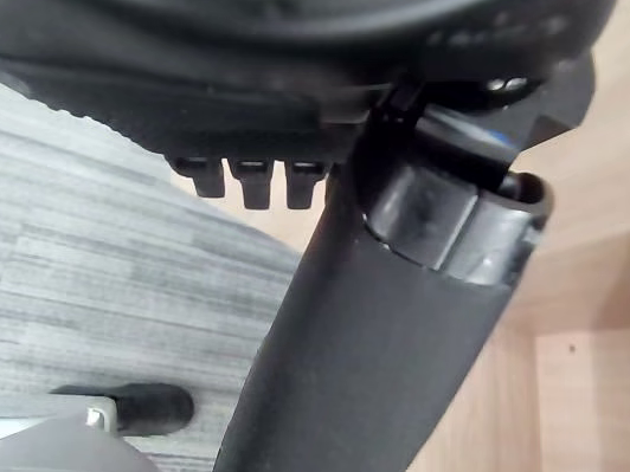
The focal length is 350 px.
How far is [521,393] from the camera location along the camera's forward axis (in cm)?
70.4

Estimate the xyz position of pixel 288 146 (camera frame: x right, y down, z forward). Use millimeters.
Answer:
(-6, -19, 76)

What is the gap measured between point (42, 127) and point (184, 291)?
0.353 m

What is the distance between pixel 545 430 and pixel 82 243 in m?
0.906

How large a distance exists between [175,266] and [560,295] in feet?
1.931

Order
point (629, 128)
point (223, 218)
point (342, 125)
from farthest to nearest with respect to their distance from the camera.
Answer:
point (223, 218) → point (629, 128) → point (342, 125)

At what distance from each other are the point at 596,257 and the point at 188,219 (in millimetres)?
580

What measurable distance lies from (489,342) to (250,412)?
2.523ft

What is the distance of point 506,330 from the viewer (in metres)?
0.740

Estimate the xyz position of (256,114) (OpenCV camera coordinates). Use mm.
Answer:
(-10, -20, 60)

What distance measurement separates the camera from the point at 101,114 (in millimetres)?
62

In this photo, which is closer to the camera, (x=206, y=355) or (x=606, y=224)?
(x=606, y=224)

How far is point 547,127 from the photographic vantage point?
0.206 ft

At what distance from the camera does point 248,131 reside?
69mm

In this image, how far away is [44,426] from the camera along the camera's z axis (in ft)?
0.598

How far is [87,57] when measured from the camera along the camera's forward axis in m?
0.045

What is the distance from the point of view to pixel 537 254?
40.8 centimetres

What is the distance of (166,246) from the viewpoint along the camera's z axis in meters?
0.596

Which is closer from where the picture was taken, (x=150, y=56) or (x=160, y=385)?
(x=150, y=56)

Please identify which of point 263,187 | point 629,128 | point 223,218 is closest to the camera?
point 263,187

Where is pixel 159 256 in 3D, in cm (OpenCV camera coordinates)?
(-26.2, 3.4, 58.6)

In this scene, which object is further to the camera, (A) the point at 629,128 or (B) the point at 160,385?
(B) the point at 160,385

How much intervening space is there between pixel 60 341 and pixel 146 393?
5.63 inches
